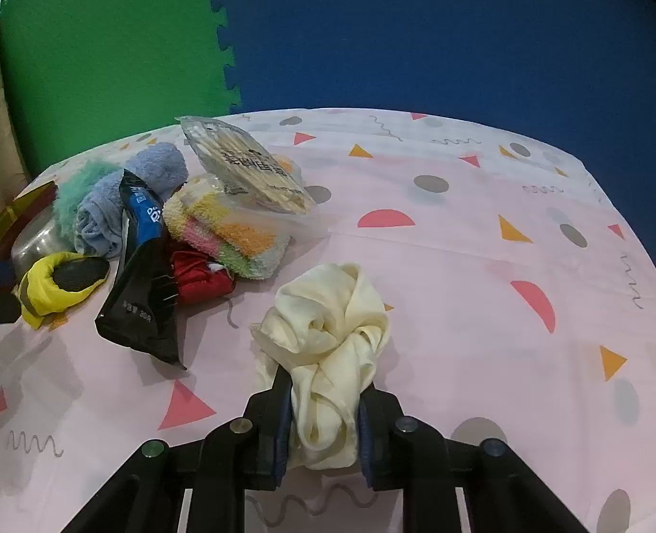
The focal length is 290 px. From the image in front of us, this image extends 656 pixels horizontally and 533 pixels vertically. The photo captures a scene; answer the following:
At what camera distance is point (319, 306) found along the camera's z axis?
0.100m

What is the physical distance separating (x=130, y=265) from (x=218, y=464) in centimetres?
9.2

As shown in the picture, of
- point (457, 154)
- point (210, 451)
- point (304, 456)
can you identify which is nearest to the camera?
point (210, 451)

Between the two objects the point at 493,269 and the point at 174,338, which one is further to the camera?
the point at 493,269

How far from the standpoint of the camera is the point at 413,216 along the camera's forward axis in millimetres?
199

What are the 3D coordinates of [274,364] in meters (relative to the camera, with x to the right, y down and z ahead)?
(-0.019, 0.035, 0.099)

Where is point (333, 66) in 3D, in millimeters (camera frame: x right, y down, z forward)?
(9, -289, 353)

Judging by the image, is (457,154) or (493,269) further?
(457,154)

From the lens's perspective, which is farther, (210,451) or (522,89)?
(522,89)

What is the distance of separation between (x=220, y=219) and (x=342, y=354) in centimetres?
8.5

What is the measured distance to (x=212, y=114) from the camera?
43.3 cm

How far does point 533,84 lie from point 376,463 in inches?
19.05

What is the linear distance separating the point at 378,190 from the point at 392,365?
145mm

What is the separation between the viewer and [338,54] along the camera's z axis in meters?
0.339

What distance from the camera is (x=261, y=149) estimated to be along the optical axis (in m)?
0.192

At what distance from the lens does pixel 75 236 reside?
0.167m

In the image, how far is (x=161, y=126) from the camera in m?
0.451

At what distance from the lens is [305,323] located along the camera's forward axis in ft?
0.313

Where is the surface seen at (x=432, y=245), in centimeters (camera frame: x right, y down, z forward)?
(6.6, -1.4, 17.7)

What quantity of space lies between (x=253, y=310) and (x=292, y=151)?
0.199 meters

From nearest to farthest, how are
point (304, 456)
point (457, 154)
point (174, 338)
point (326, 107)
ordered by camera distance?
point (304, 456)
point (174, 338)
point (457, 154)
point (326, 107)

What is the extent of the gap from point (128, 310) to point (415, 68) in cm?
42.6

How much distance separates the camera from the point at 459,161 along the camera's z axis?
0.886 ft
